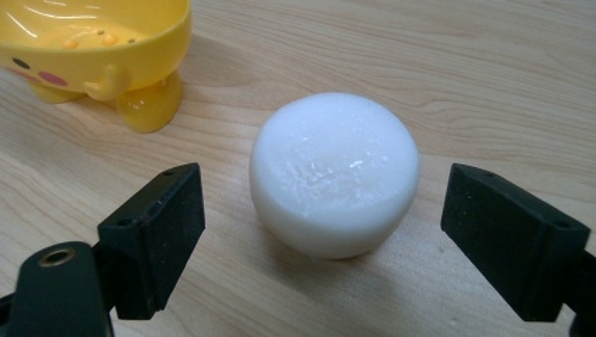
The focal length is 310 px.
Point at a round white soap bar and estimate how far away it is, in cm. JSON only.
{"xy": [333, 157], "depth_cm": 11.1}
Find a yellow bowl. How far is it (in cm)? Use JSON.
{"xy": [56, 52], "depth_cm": 11.1}
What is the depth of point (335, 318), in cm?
11.8
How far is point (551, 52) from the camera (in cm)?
19.8
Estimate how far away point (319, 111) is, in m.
0.121
